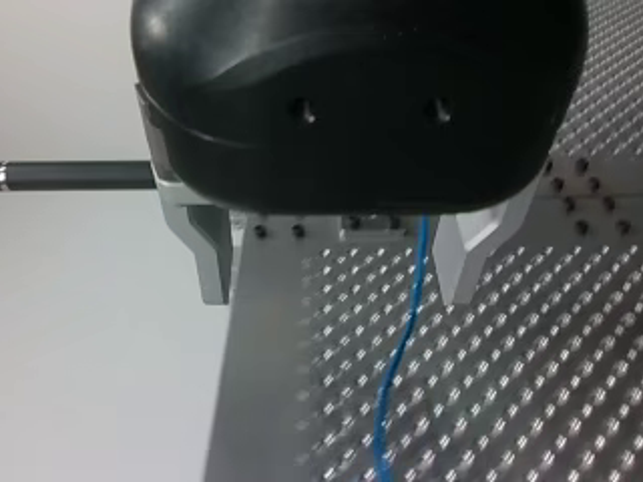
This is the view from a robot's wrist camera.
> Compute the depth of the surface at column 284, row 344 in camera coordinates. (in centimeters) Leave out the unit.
37.8
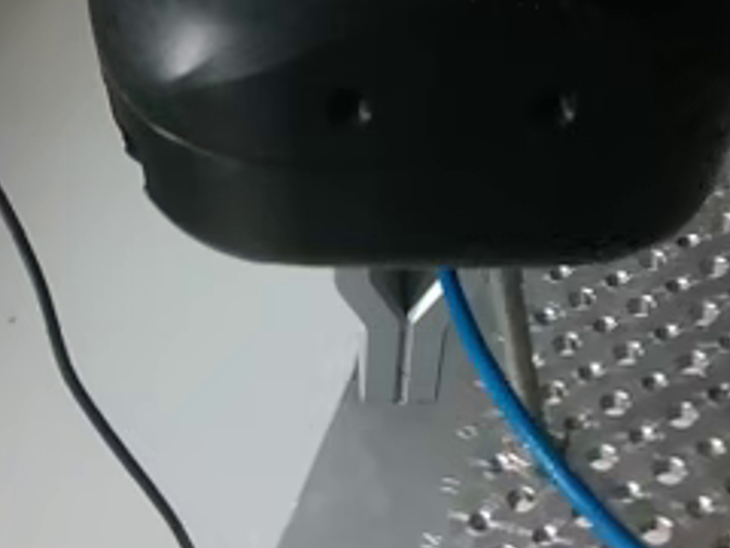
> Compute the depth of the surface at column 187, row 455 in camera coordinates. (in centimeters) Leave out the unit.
112.7
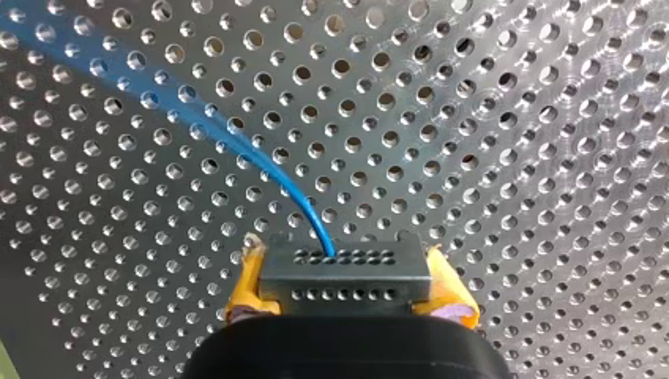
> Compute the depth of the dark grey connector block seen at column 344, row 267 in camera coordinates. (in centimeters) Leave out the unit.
12.5
